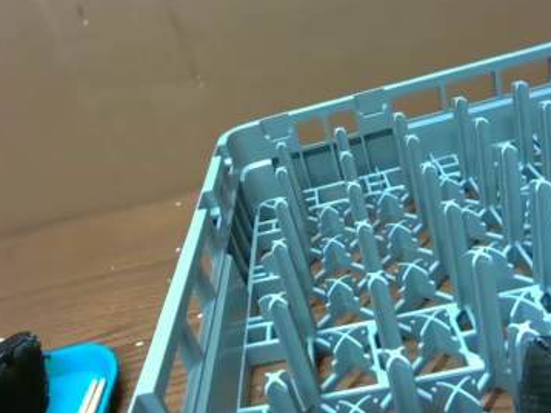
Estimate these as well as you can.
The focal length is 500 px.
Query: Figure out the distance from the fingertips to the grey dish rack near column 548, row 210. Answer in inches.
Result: About 11.2 in.
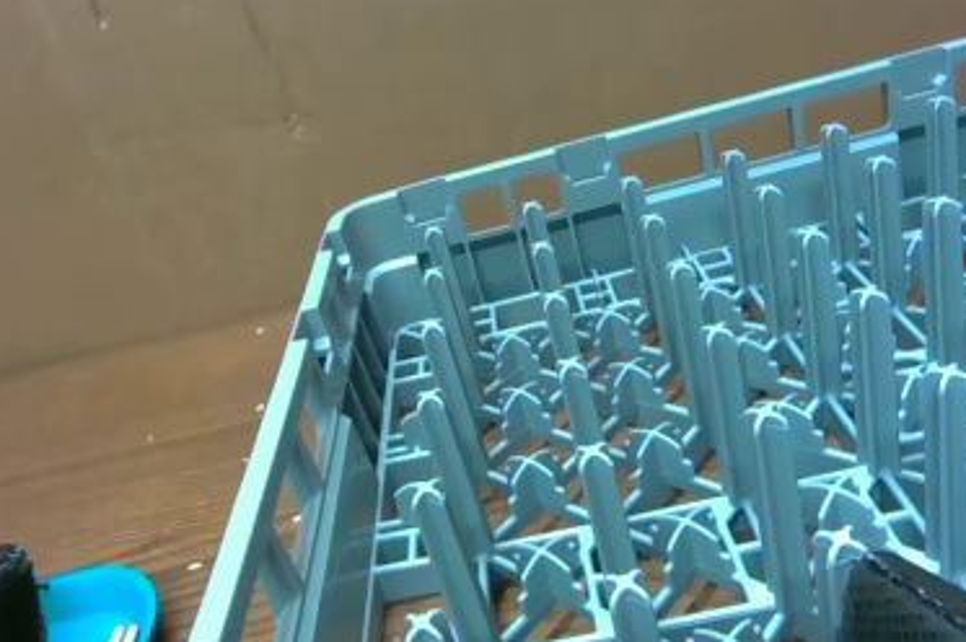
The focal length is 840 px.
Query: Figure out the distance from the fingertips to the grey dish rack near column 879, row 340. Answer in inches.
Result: About 11.2 in.
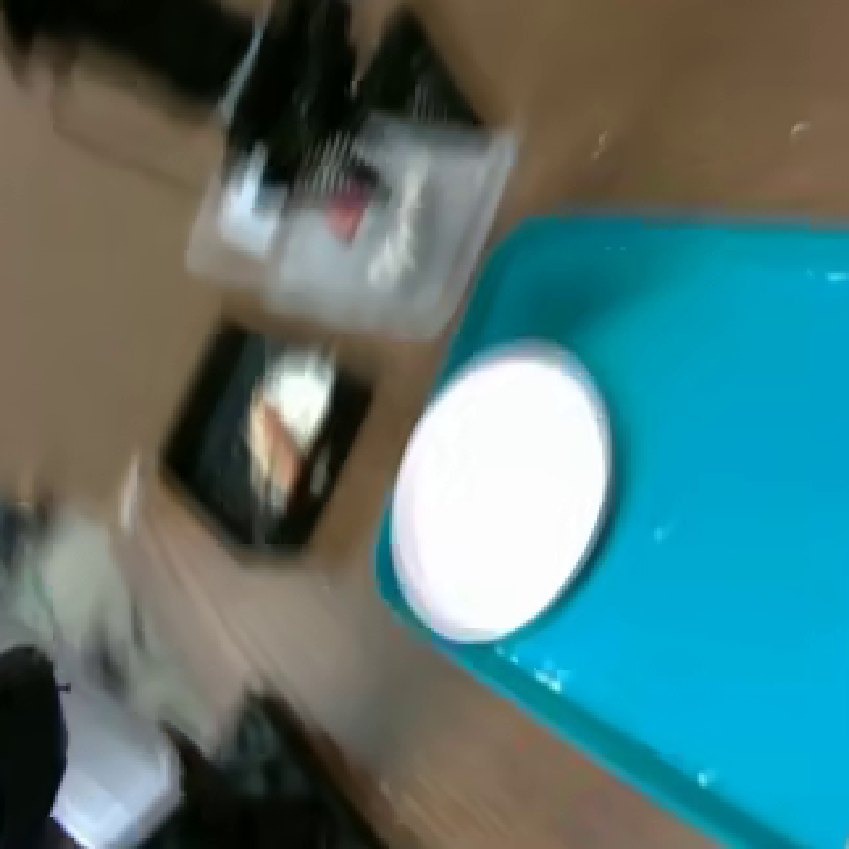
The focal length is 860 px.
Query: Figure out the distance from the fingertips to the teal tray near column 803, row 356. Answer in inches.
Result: About 16.3 in.
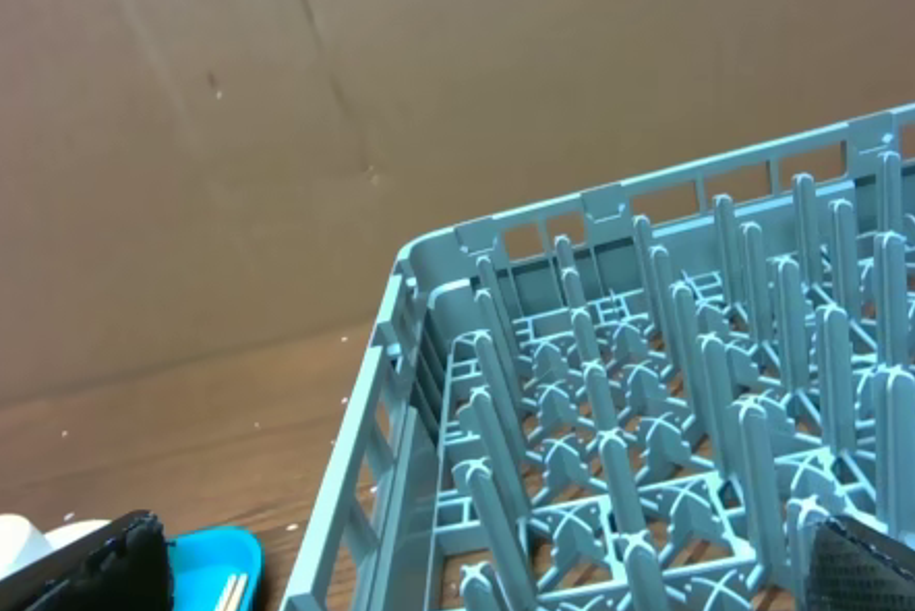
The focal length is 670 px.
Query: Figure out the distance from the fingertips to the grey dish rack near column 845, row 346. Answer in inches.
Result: About 11.3 in.
